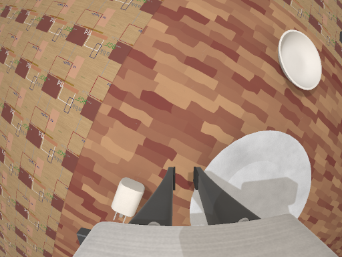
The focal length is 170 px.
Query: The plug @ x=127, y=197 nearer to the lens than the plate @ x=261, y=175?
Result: Yes.
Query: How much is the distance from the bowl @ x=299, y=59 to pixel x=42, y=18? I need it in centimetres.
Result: 142.9 centimetres.
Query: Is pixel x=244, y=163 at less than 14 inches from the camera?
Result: Yes.
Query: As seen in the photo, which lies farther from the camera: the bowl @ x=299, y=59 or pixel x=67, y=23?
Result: Pixel x=67, y=23.
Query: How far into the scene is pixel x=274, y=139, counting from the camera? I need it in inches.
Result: 7.7 inches.
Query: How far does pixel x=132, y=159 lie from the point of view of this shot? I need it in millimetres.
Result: 210 millimetres.
